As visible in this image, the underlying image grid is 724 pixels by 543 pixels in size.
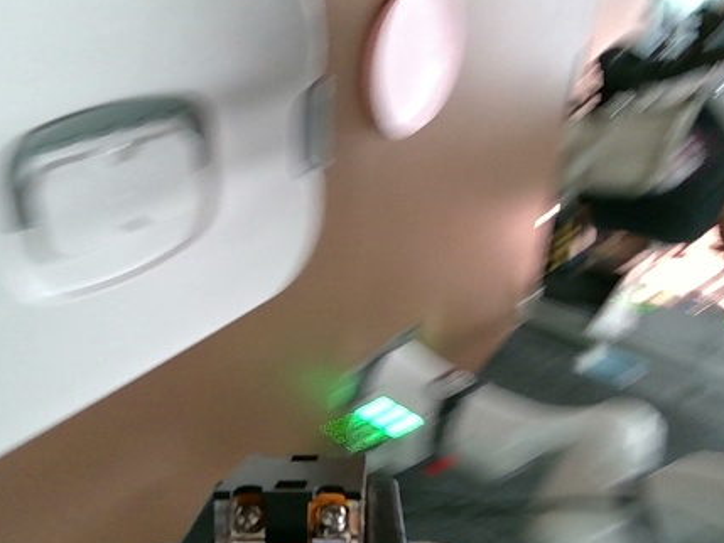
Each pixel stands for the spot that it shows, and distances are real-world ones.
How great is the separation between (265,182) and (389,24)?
398 millimetres

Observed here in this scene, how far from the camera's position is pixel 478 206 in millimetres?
1184

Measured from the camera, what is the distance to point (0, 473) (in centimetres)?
51.7

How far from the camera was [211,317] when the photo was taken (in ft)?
1.432

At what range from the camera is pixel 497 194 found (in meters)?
1.248

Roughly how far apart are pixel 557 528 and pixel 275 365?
0.399m

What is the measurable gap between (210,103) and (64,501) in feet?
1.346

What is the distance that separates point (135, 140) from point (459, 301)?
0.976 meters

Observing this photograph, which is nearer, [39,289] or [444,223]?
[39,289]

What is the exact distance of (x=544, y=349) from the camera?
163.7 cm

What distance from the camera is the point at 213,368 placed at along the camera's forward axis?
2.294 ft

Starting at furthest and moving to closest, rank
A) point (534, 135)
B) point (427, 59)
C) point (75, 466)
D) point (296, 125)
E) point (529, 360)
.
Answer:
point (529, 360), point (534, 135), point (427, 59), point (75, 466), point (296, 125)

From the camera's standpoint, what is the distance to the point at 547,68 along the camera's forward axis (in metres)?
1.258

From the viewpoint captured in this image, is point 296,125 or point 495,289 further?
point 495,289

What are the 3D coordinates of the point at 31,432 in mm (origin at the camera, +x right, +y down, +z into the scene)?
(-176, 86, 341)

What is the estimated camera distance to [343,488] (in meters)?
0.140

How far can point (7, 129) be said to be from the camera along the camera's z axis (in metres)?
0.284

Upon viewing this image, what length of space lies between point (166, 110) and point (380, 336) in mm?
705

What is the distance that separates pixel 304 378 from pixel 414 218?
11.66 inches

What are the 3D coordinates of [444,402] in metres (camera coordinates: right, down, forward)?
(0.119, 0.190, 0.952)

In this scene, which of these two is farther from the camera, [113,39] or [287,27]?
[287,27]

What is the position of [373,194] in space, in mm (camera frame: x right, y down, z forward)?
(15, -101, 864)

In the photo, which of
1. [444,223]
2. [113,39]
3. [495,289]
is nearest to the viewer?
[113,39]
